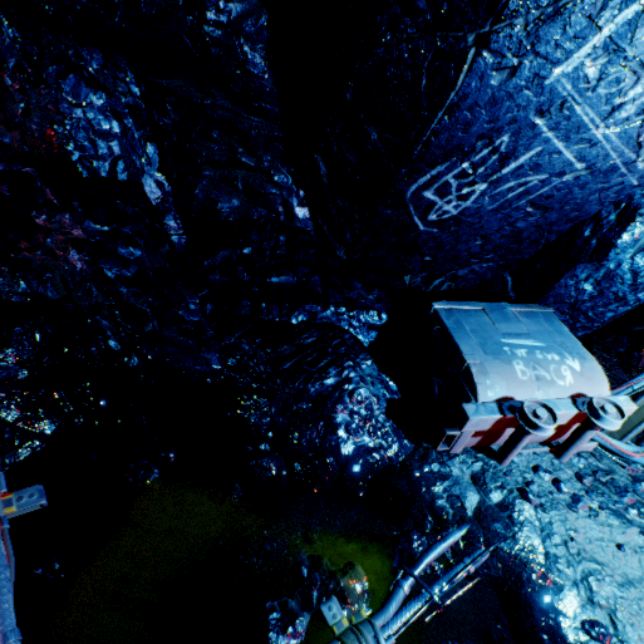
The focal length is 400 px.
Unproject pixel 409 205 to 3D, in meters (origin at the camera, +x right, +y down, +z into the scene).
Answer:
(0.72, -0.93, 3.26)

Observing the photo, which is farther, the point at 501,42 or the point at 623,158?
the point at 623,158

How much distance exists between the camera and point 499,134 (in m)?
2.64

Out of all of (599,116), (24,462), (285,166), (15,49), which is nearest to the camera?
(24,462)

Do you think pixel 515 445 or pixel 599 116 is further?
pixel 515 445

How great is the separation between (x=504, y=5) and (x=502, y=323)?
2.27 metres

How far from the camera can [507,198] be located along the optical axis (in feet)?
10.4

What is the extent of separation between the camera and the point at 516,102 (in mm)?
2420

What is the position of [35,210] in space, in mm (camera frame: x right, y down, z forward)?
(-1826, -704, 2781)

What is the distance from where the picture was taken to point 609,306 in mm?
3577

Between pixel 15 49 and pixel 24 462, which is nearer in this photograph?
pixel 24 462

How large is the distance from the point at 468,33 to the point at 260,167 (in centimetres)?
190

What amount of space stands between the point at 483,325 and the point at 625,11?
6.99 feet

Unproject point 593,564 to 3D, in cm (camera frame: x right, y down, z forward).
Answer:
(183, 164, 247)

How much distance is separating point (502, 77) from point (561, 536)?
9.74 feet

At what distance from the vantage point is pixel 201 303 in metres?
3.26

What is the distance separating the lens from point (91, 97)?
9.50 ft

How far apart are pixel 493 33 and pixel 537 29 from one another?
8.5 inches

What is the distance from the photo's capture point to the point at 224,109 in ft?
10.6

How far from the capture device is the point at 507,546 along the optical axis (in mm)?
2482

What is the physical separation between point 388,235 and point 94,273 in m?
2.29

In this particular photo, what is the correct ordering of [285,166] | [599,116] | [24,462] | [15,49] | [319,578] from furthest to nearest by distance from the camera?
[285,166]
[15,49]
[599,116]
[24,462]
[319,578]

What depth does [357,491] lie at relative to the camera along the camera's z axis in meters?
2.64
